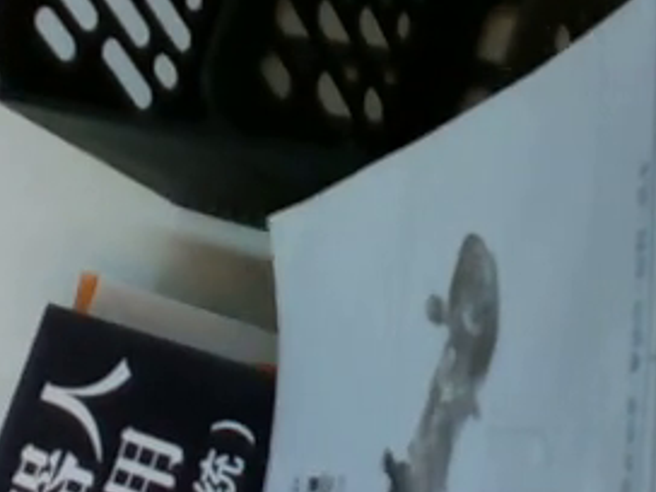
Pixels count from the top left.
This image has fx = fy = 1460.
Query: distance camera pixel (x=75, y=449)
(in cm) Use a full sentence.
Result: The camera sees pixel (x=75, y=449) at a depth of 38.8 cm.
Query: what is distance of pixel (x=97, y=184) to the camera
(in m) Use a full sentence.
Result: Relative to the camera, pixel (x=97, y=184) sits at a depth of 0.466 m.
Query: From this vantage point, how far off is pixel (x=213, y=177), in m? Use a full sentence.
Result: Pixel (x=213, y=177) sits 0.381 m from the camera.
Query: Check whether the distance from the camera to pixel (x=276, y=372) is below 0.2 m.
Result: no
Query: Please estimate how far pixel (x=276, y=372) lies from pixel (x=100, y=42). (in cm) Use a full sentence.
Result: A string stretched from pixel (x=276, y=372) to pixel (x=100, y=42) would measure 10.7 cm.
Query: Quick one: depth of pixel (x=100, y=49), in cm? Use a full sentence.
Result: Pixel (x=100, y=49) sits 40.0 cm from the camera.
